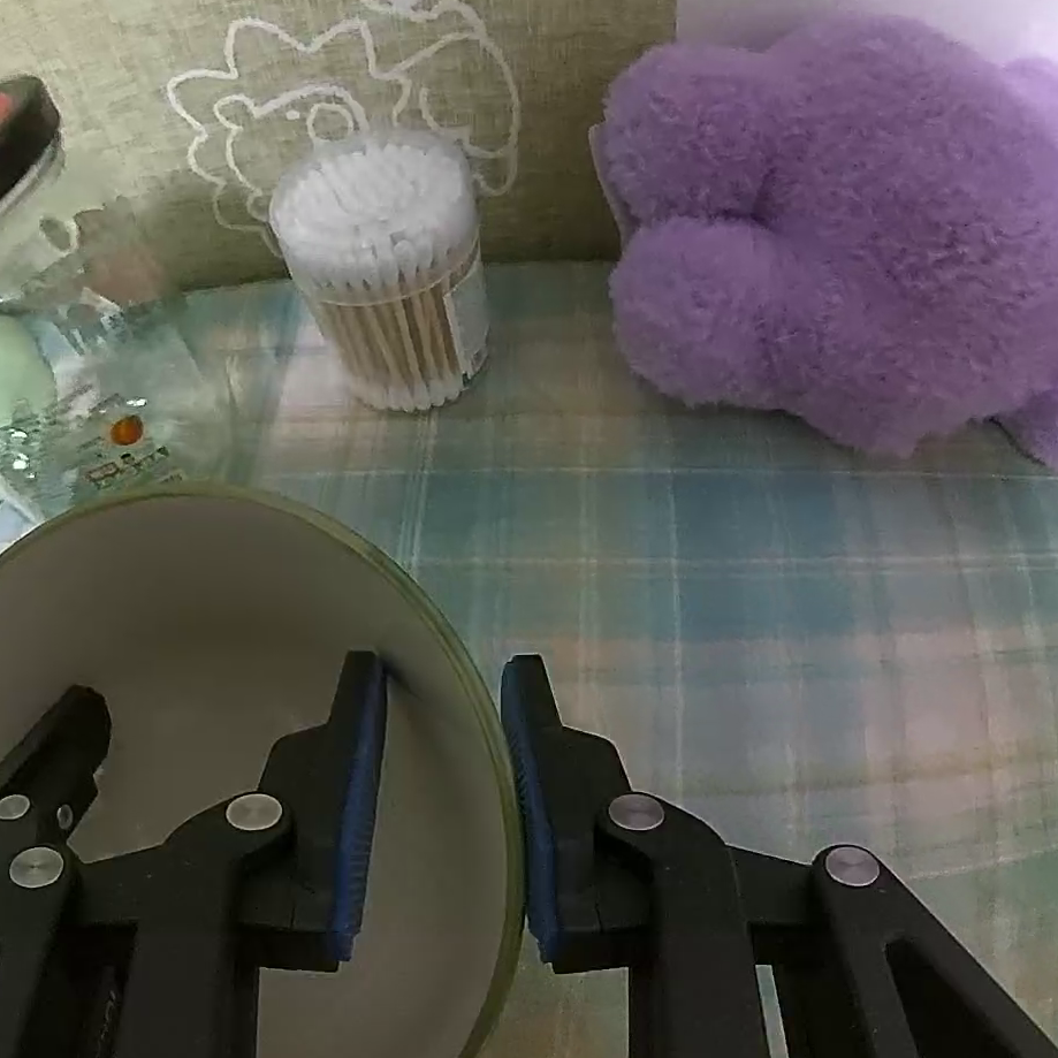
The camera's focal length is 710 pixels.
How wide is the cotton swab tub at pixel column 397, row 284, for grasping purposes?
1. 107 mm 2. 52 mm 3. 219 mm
2
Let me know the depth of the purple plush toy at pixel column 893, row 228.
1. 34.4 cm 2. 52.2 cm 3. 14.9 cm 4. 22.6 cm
3
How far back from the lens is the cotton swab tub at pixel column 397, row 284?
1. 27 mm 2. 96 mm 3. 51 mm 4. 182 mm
4
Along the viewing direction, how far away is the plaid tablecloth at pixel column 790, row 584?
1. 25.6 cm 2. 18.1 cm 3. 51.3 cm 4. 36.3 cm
2
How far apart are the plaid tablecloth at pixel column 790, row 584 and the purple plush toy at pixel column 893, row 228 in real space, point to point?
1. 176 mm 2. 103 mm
2
